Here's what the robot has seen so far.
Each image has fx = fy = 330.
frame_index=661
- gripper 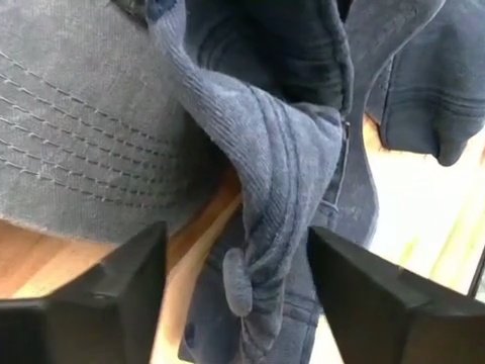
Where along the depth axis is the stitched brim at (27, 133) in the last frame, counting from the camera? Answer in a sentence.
The stitched brim at (27, 133) in the last frame has a depth from the camera of 8.7 centimetres.

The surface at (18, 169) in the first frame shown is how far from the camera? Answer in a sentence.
Looking through the camera, the surface at (18, 169) in the first frame shown is about 8.7 centimetres away.

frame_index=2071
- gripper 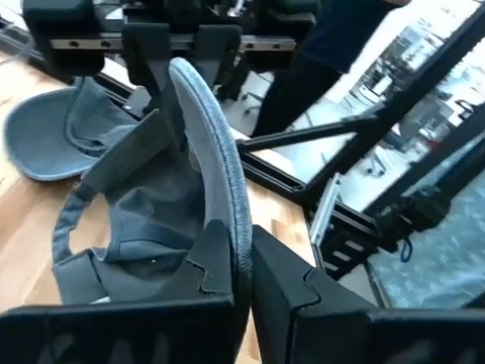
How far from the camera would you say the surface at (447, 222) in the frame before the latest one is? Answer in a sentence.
Seen from the camera, the surface at (447, 222) in the frame before the latest one lies at a depth of 35.9 centimetres.

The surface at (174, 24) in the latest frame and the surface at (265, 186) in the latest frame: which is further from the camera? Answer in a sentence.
Out of the surface at (174, 24) in the latest frame and the surface at (265, 186) in the latest frame, the one further from the camera is the surface at (265, 186) in the latest frame.

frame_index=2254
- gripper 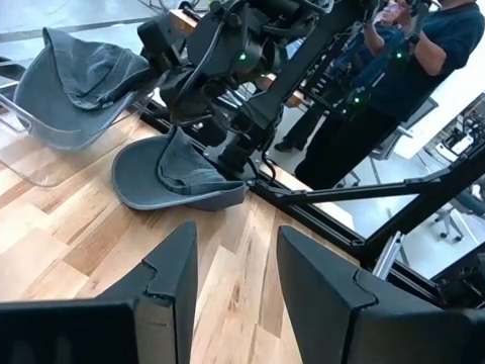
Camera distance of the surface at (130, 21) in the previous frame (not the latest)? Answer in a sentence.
The distance from the camera to the surface at (130, 21) in the previous frame (not the latest) is 20.0 centimetres.

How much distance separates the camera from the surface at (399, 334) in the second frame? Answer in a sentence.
The range from the camera to the surface at (399, 334) in the second frame is 3.8 centimetres.

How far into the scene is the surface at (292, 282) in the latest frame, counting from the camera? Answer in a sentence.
The camera is separated from the surface at (292, 282) in the latest frame by 9.2 centimetres.

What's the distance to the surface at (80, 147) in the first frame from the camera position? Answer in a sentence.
Relative to the camera, the surface at (80, 147) in the first frame sits at a depth of 9.6 centimetres.

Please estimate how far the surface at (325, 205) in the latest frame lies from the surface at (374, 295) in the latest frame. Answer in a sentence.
The straight-line distance between the surface at (325, 205) in the latest frame and the surface at (374, 295) in the latest frame is 82.3 centimetres.

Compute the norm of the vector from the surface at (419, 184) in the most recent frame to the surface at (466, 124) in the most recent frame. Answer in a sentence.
The estimated distance from the surface at (466, 124) in the most recent frame to the surface at (419, 184) in the most recent frame is 456.8 centimetres.

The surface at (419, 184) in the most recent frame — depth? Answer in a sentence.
The scene depth at the surface at (419, 184) in the most recent frame is 65.8 centimetres.

